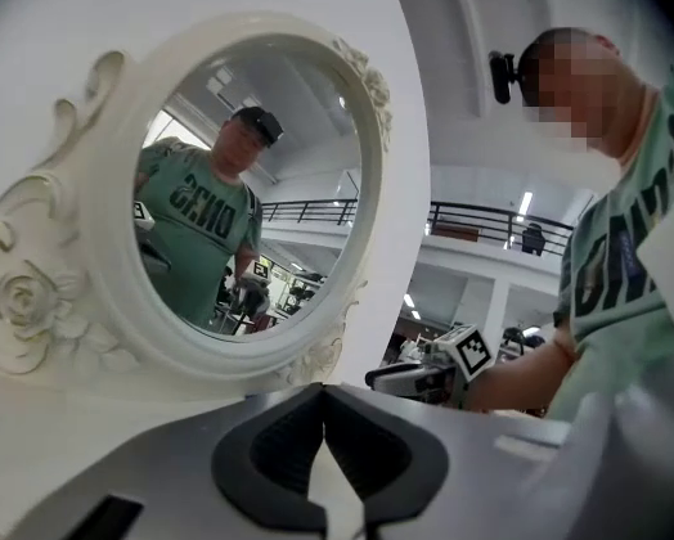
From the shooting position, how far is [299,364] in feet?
1.23

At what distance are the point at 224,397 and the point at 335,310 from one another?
10.85 inches

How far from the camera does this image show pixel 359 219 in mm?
519

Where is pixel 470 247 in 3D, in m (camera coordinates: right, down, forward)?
(2.157, -0.397, 2.881)

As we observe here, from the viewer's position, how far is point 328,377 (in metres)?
0.48

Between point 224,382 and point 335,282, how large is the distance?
12.38 inches

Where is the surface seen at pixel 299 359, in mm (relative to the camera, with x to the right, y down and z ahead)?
(-78, 187, 373)

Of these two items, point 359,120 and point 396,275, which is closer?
point 359,120

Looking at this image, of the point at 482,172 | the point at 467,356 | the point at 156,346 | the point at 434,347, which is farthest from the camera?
the point at 482,172

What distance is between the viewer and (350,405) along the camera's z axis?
0.08 m

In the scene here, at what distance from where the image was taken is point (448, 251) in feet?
10.11

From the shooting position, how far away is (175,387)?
0.17m

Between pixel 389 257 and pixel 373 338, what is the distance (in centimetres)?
34.3

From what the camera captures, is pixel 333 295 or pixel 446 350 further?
pixel 333 295

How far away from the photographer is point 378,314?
75.3 centimetres

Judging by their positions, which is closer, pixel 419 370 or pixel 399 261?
pixel 419 370

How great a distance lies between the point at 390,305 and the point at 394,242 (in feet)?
1.08

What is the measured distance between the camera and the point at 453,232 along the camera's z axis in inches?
131.18

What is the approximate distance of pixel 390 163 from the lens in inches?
20.92

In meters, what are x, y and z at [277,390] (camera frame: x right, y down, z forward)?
(-0.119, 0.245, 0.338)

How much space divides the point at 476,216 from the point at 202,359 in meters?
4.26

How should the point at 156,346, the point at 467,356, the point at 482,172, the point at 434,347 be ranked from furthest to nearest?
the point at 482,172
the point at 434,347
the point at 467,356
the point at 156,346

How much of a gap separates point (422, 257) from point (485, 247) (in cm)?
105.0
